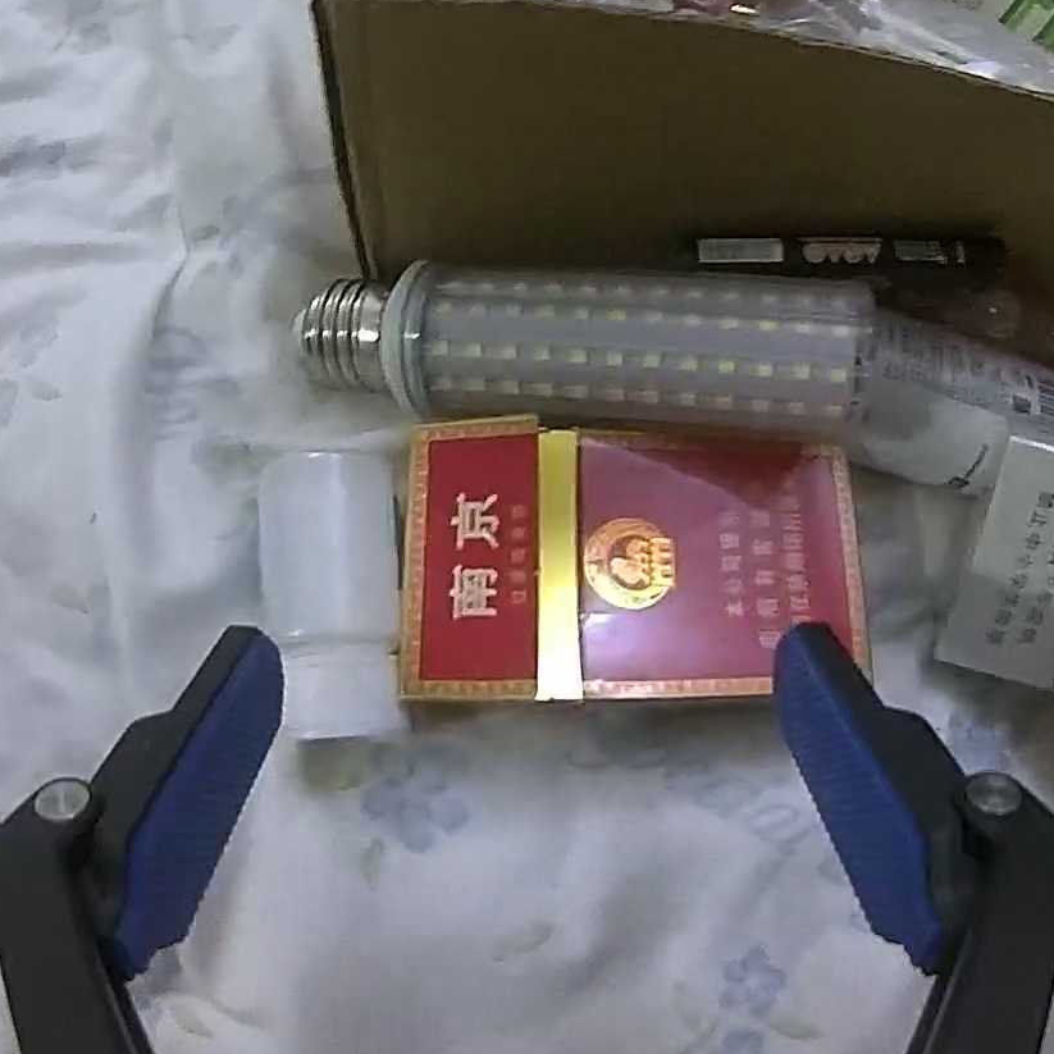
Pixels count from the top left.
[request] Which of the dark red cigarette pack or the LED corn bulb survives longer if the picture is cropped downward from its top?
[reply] The dark red cigarette pack.
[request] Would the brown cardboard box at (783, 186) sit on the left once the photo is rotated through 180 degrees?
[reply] Yes.
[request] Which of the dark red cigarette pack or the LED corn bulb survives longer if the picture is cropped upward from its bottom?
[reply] The LED corn bulb.
